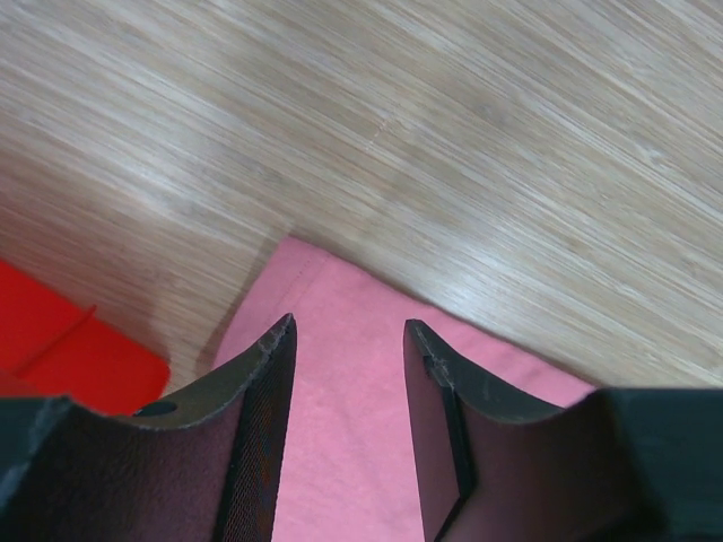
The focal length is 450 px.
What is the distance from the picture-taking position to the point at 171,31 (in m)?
0.159

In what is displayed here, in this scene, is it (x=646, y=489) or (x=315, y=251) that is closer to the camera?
(x=646, y=489)

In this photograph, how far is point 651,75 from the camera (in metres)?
0.168

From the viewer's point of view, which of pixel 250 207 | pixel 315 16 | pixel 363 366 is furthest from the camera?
pixel 363 366

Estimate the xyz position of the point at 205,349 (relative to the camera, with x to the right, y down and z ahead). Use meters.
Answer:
(-0.073, 0.035, 0.205)

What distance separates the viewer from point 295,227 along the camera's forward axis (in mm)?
186

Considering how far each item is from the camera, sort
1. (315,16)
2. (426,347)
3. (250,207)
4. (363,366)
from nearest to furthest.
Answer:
(426,347), (315,16), (250,207), (363,366)

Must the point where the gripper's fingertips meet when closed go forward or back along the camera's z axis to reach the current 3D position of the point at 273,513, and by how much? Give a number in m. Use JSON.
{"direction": "back", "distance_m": 0.050}

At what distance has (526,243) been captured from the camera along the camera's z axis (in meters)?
0.191

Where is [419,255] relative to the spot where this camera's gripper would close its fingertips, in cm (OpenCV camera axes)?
(2.8, -2.6, 4.2)

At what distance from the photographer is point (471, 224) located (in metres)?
0.187

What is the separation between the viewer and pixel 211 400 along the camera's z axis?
81 mm

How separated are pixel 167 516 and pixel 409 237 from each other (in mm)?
150

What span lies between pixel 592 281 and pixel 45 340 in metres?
0.223

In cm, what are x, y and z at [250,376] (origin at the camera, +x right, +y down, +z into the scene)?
(-2.4, 2.2, 9.5)

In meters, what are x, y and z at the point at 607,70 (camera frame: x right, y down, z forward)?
(0.093, -0.078, 0.168)

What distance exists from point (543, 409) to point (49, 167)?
0.642 feet

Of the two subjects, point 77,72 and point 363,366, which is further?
point 363,366

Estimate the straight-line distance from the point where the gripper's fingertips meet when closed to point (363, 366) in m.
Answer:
0.066

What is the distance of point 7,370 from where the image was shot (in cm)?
13.5

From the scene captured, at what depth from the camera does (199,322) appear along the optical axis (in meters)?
0.200

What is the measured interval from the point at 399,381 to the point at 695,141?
0.161 meters

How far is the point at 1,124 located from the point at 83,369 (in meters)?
0.099

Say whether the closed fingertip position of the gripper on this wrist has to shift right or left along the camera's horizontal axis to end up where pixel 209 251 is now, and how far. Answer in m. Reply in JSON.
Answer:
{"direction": "left", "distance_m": 0.062}

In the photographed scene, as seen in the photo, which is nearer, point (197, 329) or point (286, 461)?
point (197, 329)

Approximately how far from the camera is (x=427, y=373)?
0.096 metres

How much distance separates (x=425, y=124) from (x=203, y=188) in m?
0.092
